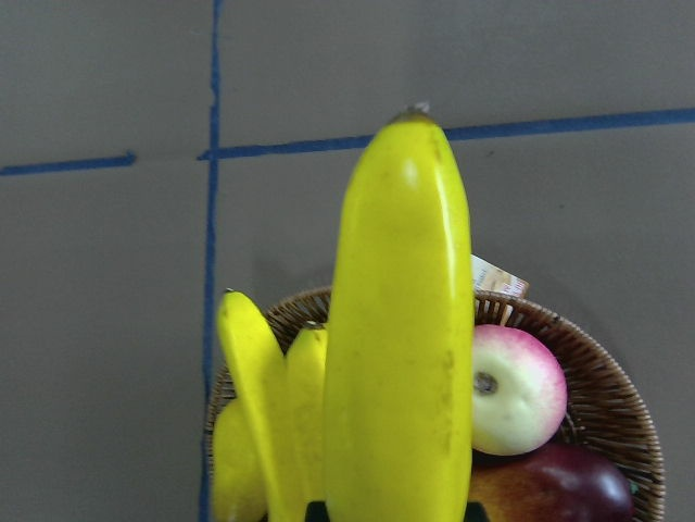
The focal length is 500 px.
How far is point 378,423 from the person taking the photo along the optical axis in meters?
0.114

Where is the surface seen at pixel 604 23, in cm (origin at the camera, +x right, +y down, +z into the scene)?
(19.0, -17.5, 37.2)

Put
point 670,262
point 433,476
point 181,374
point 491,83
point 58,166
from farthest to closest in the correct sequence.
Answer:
point 58,166 → point 181,374 → point 491,83 → point 670,262 → point 433,476

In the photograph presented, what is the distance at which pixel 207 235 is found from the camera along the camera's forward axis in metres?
0.450

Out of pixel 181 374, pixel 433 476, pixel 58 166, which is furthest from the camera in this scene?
pixel 58 166

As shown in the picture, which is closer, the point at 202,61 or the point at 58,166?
the point at 202,61

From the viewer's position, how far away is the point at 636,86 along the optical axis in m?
0.360

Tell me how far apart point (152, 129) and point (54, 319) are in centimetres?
20.9

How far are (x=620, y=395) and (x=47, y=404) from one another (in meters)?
0.494

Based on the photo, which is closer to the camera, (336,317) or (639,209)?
(336,317)

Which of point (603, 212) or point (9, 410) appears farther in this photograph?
point (9, 410)

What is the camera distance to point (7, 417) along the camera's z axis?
1.628 ft

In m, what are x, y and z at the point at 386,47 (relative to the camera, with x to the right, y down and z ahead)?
(0.031, -0.174, 0.413)

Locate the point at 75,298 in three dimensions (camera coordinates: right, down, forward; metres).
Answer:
(-0.266, 0.038, 0.487)

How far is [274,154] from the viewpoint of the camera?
43.6 centimetres

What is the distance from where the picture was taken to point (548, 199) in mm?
371

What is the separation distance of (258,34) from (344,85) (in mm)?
100

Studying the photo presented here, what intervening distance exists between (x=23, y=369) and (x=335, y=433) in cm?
49.7

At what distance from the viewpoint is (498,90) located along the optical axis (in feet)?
1.268

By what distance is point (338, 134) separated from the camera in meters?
0.418

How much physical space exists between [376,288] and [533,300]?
280mm

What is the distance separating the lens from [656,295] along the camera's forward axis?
0.346 metres

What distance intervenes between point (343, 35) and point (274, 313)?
242 millimetres
